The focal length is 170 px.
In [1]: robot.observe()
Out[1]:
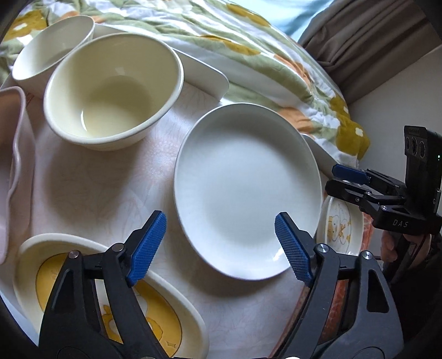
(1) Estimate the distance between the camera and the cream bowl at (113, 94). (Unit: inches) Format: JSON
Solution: {"result_in": 5.2}
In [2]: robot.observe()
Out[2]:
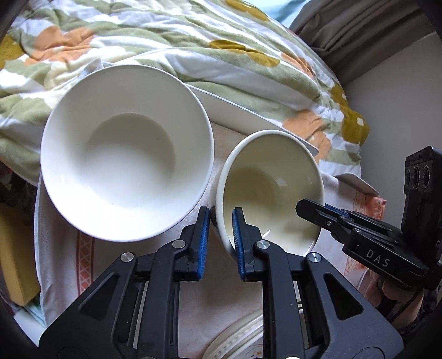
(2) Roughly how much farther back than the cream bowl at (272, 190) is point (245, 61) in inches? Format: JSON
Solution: {"result_in": 8.3}
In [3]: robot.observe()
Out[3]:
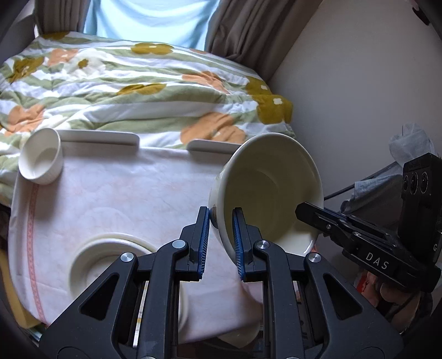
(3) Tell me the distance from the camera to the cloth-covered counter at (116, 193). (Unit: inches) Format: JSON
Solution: {"result_in": 10.3}
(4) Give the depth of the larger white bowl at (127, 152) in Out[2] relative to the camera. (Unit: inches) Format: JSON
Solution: {"result_in": 4.9}
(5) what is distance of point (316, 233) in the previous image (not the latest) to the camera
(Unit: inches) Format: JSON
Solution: {"result_in": 5.3}
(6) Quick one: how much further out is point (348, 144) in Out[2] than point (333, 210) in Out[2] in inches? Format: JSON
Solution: {"result_in": 19.9}
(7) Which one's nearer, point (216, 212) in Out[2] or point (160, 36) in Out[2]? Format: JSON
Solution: {"result": "point (216, 212) in Out[2]"}
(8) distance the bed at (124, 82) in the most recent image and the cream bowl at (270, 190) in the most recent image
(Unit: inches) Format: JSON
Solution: {"result_in": 30.6}
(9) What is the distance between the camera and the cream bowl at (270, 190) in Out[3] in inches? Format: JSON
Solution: {"result_in": 6.7}
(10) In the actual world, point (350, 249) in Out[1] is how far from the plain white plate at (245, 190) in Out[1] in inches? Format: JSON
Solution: {"result_in": 10.8}
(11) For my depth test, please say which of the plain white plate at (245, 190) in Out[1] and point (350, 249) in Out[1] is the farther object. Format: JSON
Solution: {"result": "point (350, 249) in Out[1]"}
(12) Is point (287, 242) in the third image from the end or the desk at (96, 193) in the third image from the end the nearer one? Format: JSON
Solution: {"result": "point (287, 242) in the third image from the end"}
